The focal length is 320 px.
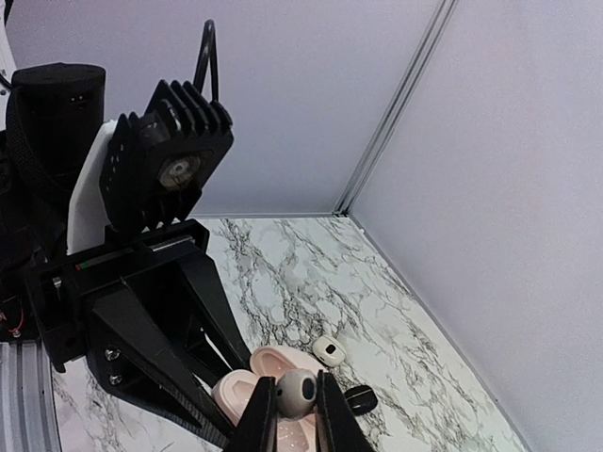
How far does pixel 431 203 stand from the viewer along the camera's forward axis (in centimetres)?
70.3

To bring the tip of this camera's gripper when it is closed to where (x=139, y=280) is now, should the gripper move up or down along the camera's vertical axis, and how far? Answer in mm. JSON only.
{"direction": "up", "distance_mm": 27}

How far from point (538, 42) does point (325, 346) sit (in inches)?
27.87

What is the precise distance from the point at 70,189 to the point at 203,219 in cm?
50.0

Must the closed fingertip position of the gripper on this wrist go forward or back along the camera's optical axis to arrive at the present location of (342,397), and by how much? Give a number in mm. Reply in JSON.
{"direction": "back", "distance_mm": 17}

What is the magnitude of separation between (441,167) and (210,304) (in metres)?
0.674

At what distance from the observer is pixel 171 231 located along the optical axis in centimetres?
16.2

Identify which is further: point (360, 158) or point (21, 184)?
point (360, 158)

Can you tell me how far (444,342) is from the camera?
610 mm

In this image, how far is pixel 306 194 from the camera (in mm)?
852

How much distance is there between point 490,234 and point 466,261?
0.080 metres

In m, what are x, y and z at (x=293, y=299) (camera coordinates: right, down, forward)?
(0.000, 0.134, 0.564)

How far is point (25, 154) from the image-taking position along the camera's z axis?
128mm

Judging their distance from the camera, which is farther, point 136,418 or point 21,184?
point 136,418

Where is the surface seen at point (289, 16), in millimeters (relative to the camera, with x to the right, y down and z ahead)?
(-7, -381, 515)

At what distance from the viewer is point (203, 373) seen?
15.2cm

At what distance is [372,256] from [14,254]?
0.707 metres

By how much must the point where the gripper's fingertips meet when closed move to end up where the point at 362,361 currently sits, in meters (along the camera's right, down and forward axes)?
(0.114, 0.178, 0.412)

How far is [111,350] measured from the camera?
0.373 ft

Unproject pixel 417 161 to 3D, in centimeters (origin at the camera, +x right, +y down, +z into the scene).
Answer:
(29.8, -15.0, 73.1)

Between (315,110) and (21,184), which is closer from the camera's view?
(21,184)

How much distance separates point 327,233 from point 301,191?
0.448ft

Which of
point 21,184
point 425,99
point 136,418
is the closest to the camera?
point 21,184

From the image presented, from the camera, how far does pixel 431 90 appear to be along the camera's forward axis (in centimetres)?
68.6

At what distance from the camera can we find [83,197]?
11.0 centimetres

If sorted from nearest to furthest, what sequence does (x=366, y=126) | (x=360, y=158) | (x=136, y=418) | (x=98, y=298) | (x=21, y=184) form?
(x=98, y=298), (x=21, y=184), (x=136, y=418), (x=366, y=126), (x=360, y=158)

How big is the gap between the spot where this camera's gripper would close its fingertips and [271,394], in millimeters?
18
